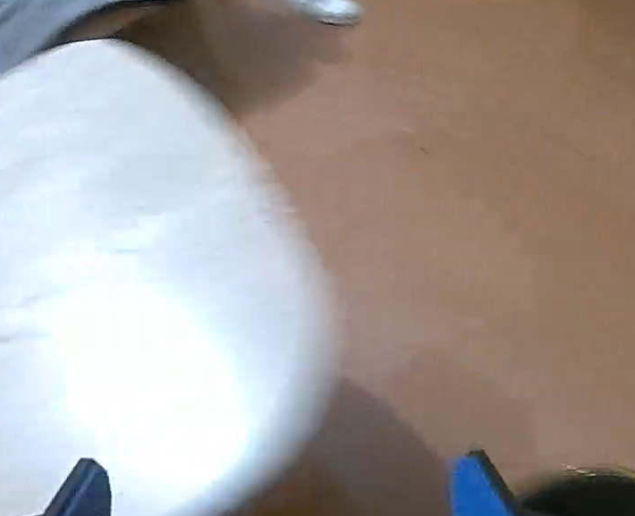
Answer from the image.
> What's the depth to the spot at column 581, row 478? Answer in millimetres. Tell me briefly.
334 millimeters.
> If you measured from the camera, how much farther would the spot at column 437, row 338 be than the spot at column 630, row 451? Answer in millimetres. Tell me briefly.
By about 151 millimeters.
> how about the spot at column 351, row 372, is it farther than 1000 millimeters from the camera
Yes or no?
no
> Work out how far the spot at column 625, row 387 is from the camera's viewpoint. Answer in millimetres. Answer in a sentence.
That's 611 millimeters.
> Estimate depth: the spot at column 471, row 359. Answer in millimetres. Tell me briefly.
Roughly 677 millimeters from the viewpoint.
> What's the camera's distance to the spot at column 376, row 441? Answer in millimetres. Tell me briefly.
626 millimeters.
